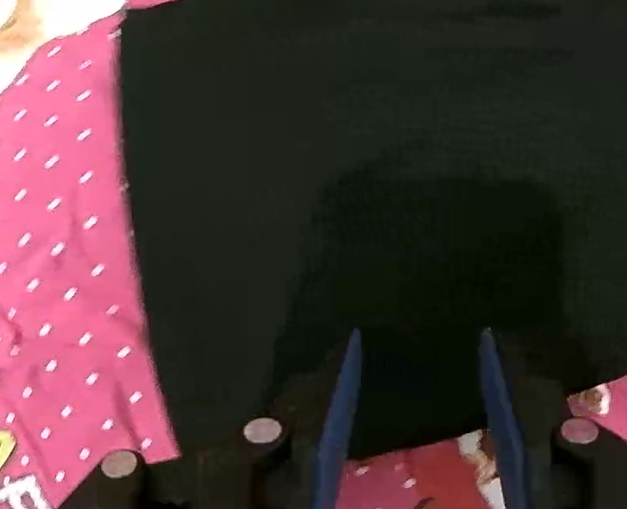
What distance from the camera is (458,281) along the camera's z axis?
0.579ft

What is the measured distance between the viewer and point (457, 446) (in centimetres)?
18.6

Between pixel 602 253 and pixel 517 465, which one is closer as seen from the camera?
pixel 517 465

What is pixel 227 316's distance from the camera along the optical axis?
179mm

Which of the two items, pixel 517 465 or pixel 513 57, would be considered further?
pixel 513 57

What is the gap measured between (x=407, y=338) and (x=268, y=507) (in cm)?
11.4

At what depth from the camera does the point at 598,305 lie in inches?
6.76

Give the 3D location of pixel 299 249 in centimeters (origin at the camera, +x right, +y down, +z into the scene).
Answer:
(-0.5, -0.2, 18.0)

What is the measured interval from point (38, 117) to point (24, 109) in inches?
0.43

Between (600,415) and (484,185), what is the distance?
0.381ft

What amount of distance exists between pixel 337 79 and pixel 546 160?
3.64 inches

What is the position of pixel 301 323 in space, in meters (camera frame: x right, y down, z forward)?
(-0.005, 0.025, 0.177)

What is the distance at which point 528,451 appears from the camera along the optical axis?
7.1 cm

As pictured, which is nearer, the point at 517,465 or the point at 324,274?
the point at 517,465

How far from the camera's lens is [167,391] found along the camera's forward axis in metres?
0.180

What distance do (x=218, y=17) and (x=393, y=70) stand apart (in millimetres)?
82

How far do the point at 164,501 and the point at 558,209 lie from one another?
0.172 meters

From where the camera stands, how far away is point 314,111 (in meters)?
0.186

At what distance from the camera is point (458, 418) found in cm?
17.8

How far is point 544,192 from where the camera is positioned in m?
0.176

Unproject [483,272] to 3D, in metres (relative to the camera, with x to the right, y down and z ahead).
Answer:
(0.064, 0.008, 0.176)
